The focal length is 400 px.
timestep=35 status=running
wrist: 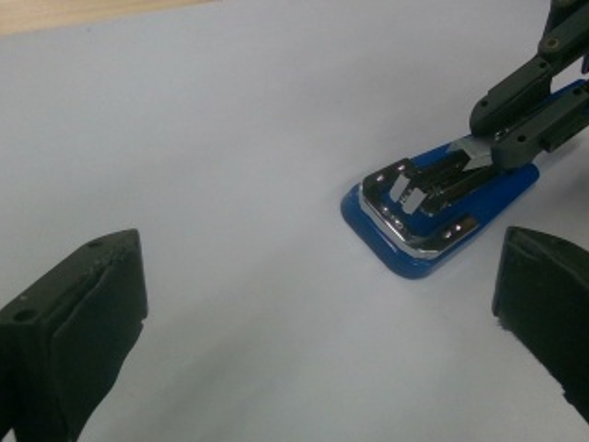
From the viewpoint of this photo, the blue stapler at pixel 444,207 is 0.19m away.
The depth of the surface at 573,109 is 0.16m.
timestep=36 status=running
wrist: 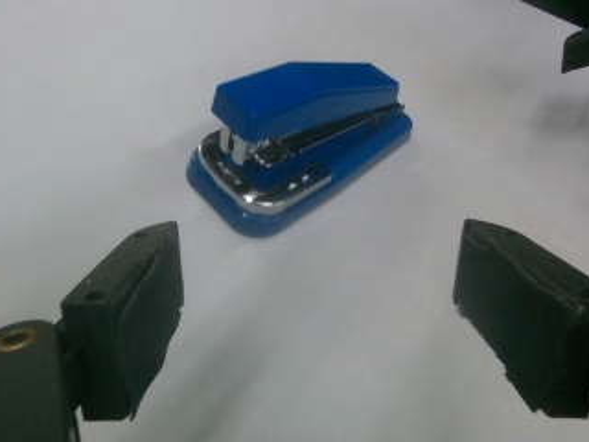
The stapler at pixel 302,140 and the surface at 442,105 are 0.14m apart.
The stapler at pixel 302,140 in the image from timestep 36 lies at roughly 0.18m from the camera.
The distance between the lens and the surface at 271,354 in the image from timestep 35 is 0.16m.
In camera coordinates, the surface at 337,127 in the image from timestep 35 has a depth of 0.25m.
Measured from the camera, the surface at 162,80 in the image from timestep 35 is 0.24m away.
